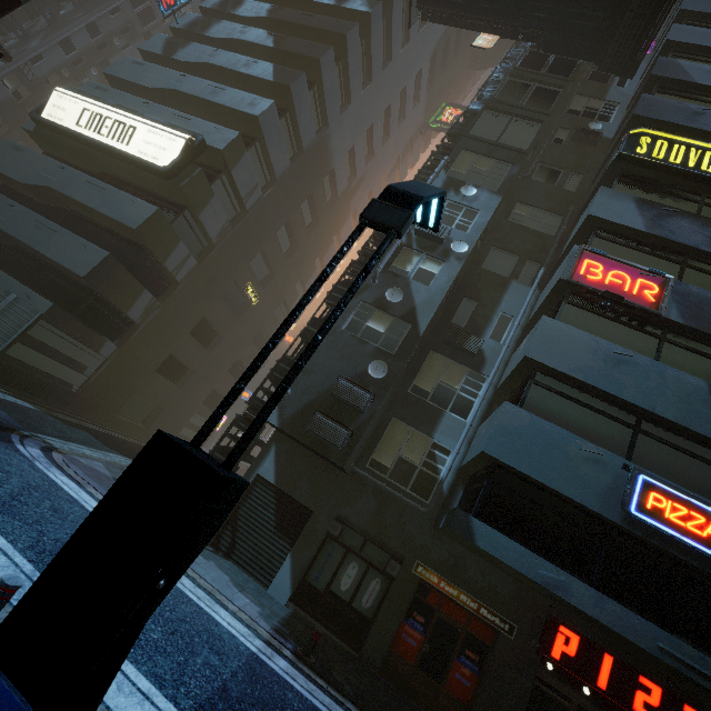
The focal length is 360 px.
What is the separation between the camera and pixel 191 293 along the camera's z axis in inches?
803

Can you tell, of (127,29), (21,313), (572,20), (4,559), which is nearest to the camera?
(4,559)

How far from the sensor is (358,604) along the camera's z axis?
10406 millimetres

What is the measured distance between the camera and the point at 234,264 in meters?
22.5

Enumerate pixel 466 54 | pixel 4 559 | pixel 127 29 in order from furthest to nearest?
1. pixel 466 54
2. pixel 127 29
3. pixel 4 559

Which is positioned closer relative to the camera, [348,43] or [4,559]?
[4,559]

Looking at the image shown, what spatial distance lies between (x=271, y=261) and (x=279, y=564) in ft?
66.3

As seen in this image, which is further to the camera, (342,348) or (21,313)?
(21,313)

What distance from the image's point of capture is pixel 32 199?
19.3 metres

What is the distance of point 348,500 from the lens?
11320mm

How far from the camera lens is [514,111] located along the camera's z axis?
1666 cm

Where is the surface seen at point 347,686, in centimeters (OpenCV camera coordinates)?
(-19, 748, 805)

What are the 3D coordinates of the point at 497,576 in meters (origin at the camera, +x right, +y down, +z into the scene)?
(4.06, 6.32, 10.19)

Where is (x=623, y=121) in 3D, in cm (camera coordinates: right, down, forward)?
(1258, -1097, 1667)

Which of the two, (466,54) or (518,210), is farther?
(466,54)

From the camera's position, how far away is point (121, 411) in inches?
811

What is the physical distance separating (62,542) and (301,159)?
23.7 metres

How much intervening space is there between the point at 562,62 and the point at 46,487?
1087 inches

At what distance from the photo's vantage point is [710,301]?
10.2m

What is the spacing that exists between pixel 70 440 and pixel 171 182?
1218 centimetres

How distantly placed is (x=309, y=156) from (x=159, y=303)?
14000mm

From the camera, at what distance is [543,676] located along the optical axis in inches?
367

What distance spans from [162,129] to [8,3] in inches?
282
